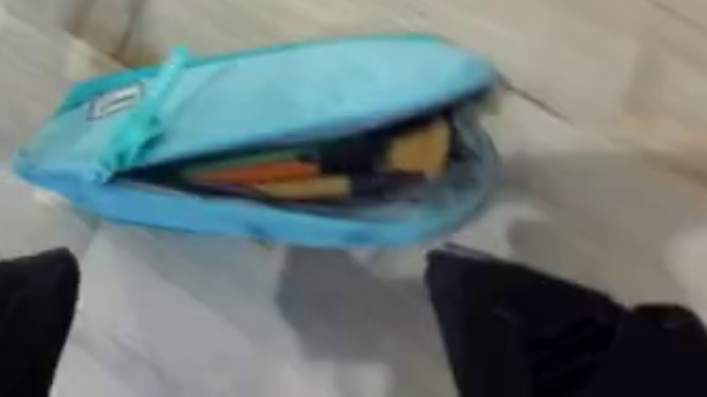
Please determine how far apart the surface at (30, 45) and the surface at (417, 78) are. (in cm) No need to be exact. 25 centimetres
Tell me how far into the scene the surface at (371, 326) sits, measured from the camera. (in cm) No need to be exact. 41 centimetres
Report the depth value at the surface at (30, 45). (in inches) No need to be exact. 17 inches
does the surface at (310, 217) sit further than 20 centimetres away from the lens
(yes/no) yes
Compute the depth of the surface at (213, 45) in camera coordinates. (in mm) 422 millimetres
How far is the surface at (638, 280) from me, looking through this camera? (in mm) 388 millimetres
